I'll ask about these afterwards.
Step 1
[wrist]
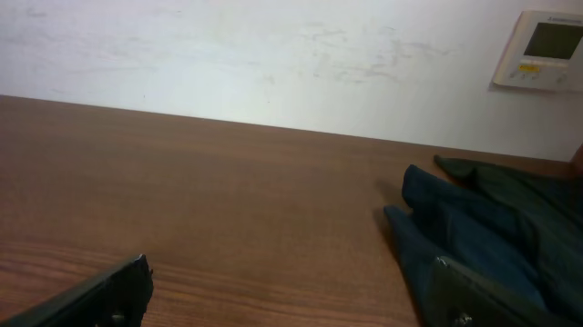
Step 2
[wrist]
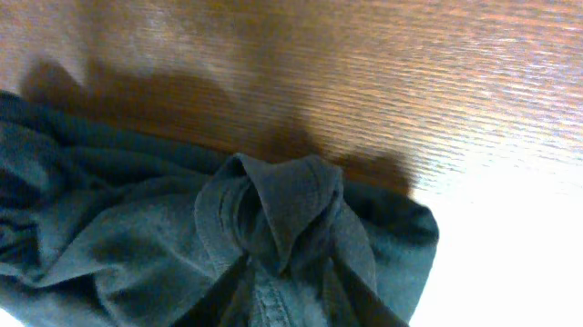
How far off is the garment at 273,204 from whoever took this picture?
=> 9 centimeters.
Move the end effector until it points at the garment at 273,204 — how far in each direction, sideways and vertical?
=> Slide 0 centimeters to the left and 2 centimeters up.
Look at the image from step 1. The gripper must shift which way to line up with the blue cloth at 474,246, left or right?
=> Easy: right.
